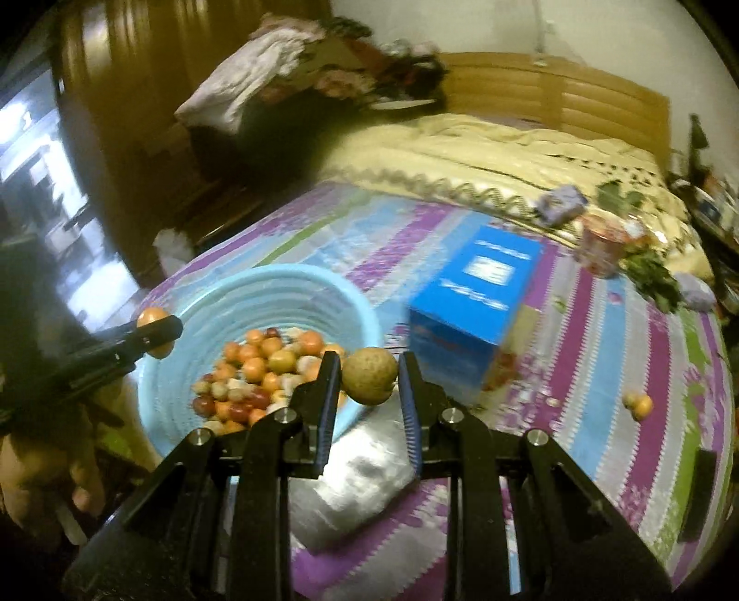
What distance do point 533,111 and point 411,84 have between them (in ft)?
2.38

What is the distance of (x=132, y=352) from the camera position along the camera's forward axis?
0.12 metres

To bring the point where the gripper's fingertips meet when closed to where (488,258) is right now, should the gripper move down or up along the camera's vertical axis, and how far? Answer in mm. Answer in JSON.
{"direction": "up", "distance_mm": 73}

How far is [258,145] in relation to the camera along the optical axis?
1087mm

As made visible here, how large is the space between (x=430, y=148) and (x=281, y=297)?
32.44 inches

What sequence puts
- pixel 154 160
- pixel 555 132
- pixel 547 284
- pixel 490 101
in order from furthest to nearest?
pixel 490 101, pixel 154 160, pixel 555 132, pixel 547 284

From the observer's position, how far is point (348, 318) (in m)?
0.40

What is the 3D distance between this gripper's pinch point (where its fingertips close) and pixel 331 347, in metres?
0.29

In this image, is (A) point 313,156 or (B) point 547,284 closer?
(B) point 547,284

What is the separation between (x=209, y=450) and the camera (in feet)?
0.20

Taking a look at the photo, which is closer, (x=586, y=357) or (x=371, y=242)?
(x=586, y=357)

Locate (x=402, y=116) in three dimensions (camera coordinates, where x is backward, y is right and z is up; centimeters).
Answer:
(-136.4, 21.3, 99.5)

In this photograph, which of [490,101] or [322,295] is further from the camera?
[490,101]

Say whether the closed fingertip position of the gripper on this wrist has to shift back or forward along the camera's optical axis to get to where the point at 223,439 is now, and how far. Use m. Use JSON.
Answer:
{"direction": "back", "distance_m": 0.059}

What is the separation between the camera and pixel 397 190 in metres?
0.85

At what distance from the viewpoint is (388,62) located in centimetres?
124.5

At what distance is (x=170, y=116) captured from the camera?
3.275 ft

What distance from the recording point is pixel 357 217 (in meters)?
0.76

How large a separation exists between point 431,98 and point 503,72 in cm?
49.1

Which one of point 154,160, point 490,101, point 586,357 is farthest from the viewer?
point 490,101

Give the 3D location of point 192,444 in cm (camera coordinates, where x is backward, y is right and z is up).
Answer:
(-6.3, -5.0, -4.4)

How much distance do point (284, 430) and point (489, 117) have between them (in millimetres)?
1753

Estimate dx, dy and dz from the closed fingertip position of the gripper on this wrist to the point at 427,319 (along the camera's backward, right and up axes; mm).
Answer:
(-93, 49, 16)

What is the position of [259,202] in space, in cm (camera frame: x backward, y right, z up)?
(-120.4, -48.7, 42.2)

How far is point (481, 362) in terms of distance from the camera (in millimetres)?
206

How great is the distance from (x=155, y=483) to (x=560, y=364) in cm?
47.1

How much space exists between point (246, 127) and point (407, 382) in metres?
1.31
